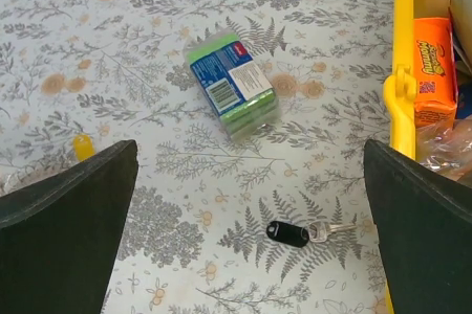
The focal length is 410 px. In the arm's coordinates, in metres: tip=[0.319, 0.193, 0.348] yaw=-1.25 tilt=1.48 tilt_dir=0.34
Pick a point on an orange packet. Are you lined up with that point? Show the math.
Orange packet: at (434, 55)
Going straight down, the gripper lands at: (307, 300)
Gap right in the picture ≈ 0.140 m
Gap up in the picture ≈ 0.183 m
Picture right, in the arm's axes = (cos(yaw), sin(yaw)) = (cos(-1.25), sin(-1.25)) = (0.315, -0.949)
Picture up, in the arm's axes = (-sin(yaw), cos(yaw)) = (0.949, 0.315)
Move = gap right × picture right + gap up × picture up = 0.140 × (0.315, -0.949) + 0.183 × (0.949, 0.315) = (0.218, -0.075) m
Goal = tip + move = (0.319, 0.193) + (0.218, -0.075) = (0.537, 0.118) m
Length of the move = √(0.218² + (-0.075)²) = 0.231 m
Lined up (within 0.02 m)? 0.231 ≥ 0.02, so no
